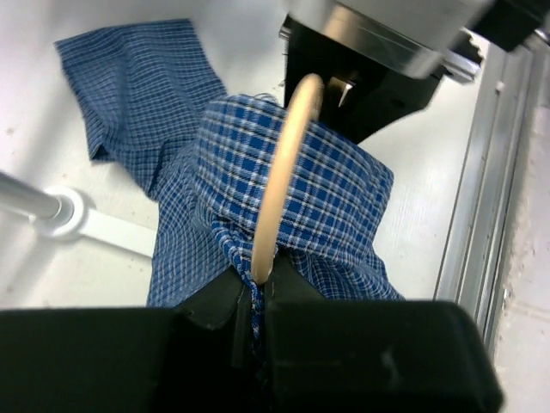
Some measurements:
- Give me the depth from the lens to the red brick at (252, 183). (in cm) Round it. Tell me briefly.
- I don't see a red brick.
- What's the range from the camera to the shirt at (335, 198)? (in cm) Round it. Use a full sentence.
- From the viewpoint of this photo, the shirt at (335, 198) is 14 cm away.
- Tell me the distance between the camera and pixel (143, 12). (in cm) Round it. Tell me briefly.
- Pixel (143, 12) sits 43 cm from the camera.
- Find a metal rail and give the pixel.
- (481, 216)
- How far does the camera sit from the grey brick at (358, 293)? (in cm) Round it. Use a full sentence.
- I can't tell, because I don't see any grey brick.
